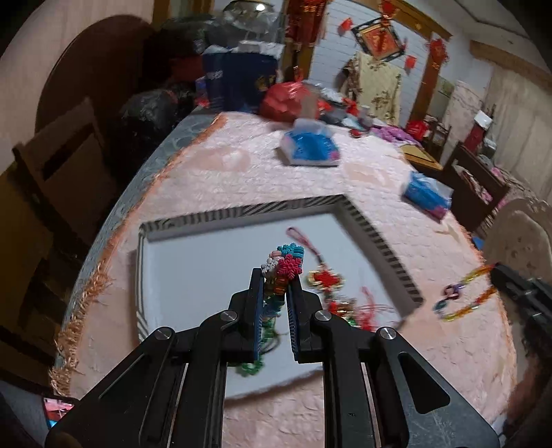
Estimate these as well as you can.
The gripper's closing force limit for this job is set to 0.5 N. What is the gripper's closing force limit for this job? The closing force limit is 0.5 N.
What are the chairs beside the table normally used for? They are normally used for sitting on.
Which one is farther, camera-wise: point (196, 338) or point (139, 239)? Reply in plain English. The more distant is point (139, 239).
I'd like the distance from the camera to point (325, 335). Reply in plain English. Close to 69 mm.
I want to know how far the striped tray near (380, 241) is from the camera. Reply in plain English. The striped tray near (380, 241) sits about 293 mm away.
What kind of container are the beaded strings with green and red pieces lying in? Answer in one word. Tray
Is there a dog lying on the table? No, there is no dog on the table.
